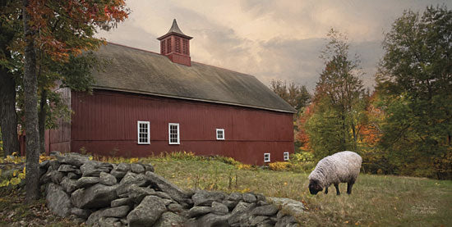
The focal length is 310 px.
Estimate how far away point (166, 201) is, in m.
8.203
